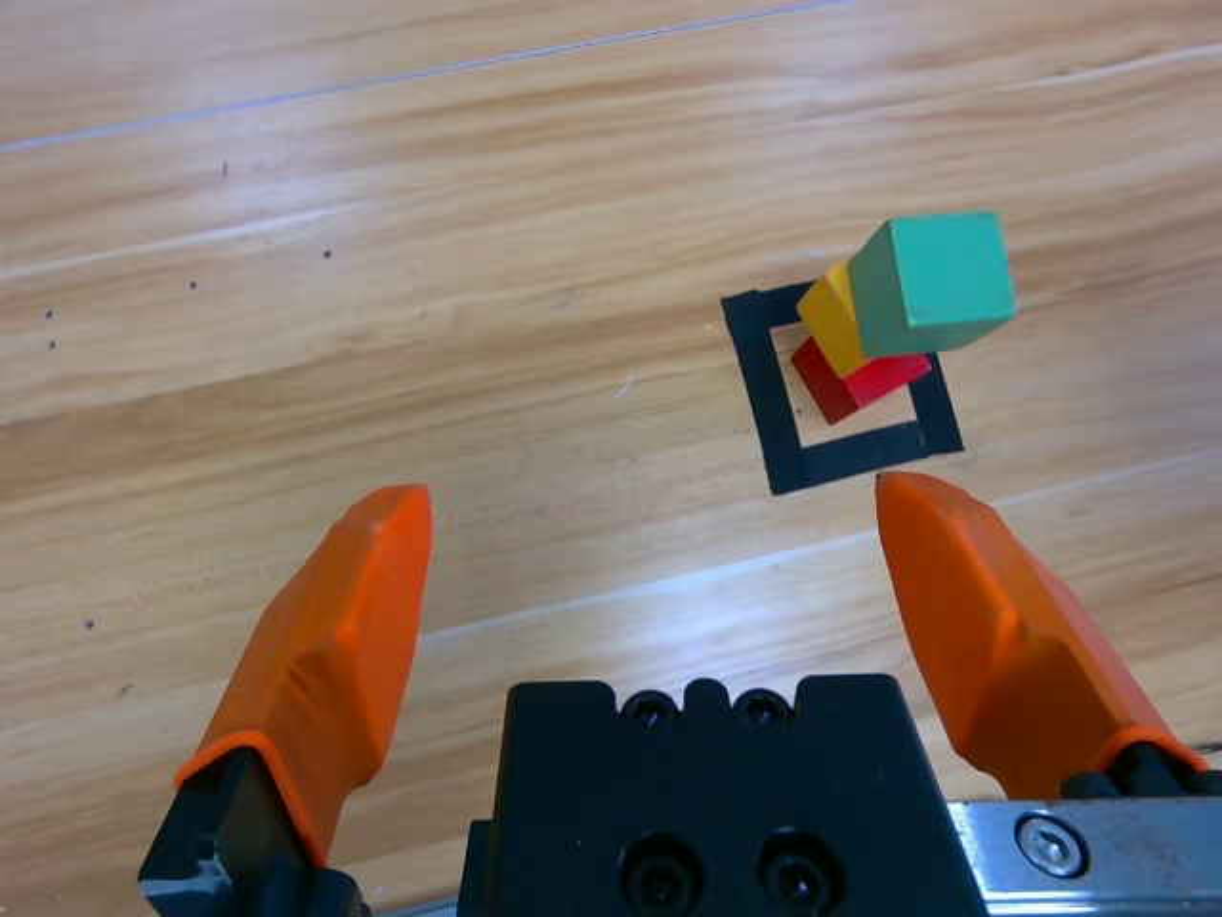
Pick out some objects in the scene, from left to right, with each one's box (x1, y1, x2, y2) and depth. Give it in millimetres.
1. red cube: [792, 338, 932, 424]; 351 mm
2. yellow cube: [798, 260, 867, 378]; 313 mm
3. green cube: [850, 212, 1018, 357]; 261 mm

